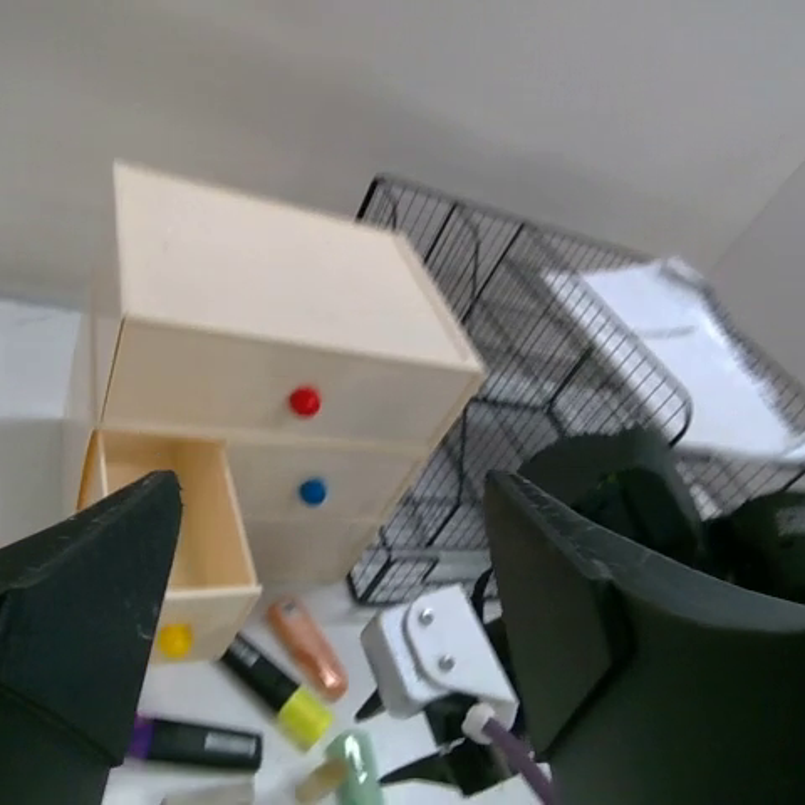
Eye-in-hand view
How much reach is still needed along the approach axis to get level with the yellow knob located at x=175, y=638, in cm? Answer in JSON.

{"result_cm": 4.0}

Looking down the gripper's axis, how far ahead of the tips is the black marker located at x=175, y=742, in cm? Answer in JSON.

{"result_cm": 1.4}

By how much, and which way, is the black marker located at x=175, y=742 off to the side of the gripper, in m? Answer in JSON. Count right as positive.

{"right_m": -0.104}

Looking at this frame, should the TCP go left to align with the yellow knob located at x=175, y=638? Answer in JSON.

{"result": true}

